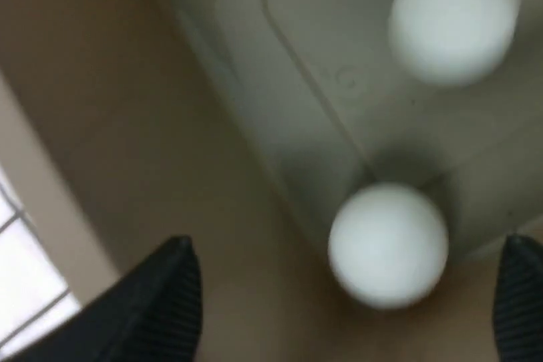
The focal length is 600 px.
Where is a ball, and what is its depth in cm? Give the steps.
Location: (388, 244)
Edge pixels: (359, 300), (418, 190)
Apparent size = √((418 - 359)² + (300 - 190)²) = 125 px
Real size ≈ 5.1 cm
Depth = focal length × real size / apparent size = 600 × 5.1 / 125 = 24.5 cm
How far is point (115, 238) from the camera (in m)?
0.172
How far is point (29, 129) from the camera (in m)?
0.167
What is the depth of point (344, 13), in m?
0.261
